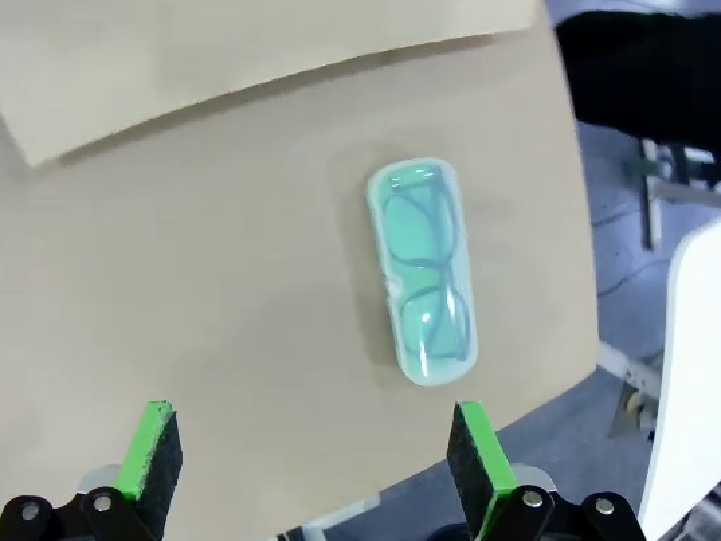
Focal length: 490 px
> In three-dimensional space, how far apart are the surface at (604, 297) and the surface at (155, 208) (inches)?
Approximately 69.9 inches.
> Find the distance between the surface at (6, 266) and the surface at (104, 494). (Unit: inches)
Approximately 9.5 inches.
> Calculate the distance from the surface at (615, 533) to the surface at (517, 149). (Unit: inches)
Approximately 12.7 inches.
